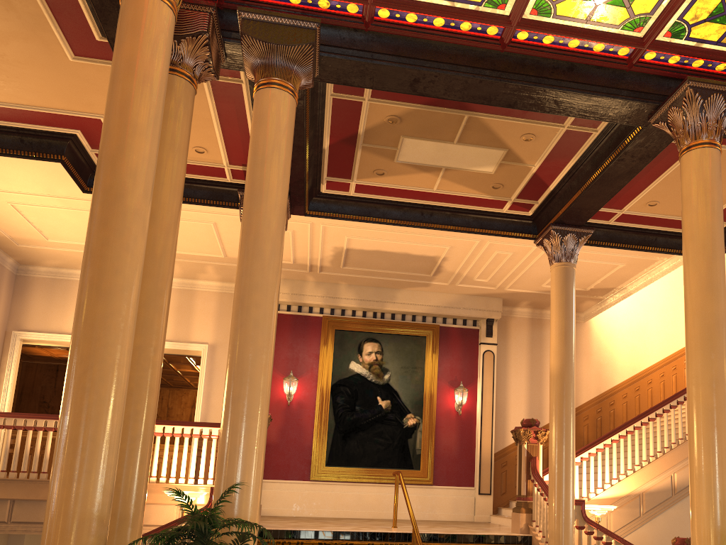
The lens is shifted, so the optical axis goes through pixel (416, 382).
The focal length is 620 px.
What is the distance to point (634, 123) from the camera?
631cm

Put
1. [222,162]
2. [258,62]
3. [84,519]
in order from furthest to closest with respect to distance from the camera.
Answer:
[222,162] → [258,62] → [84,519]

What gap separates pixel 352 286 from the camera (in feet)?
42.4

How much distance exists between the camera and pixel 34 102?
683 centimetres

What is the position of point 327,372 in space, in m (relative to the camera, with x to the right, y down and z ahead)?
(-1.75, -0.20, 12.88)

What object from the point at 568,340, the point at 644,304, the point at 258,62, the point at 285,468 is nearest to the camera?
the point at 258,62

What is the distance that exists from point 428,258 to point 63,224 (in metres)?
6.25

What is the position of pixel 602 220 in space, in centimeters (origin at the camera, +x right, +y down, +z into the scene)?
(282, -243, 923)

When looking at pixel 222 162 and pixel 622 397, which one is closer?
pixel 222 162

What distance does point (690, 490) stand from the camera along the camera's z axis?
210 inches

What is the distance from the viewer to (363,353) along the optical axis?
43.0ft

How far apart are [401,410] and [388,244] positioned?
379cm

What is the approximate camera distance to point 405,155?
764 centimetres

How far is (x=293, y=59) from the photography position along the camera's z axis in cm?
511

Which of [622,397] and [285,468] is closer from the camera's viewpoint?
[285,468]

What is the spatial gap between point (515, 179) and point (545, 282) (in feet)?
14.6

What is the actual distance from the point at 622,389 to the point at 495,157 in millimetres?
8208

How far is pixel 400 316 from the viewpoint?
1343 cm

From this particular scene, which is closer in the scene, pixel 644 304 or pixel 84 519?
pixel 84 519

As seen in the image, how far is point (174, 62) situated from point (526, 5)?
115 inches

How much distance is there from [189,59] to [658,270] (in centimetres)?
900

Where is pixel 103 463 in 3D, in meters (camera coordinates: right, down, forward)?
(-1.82, 0.48, 3.66)

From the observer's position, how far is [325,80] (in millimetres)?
5817
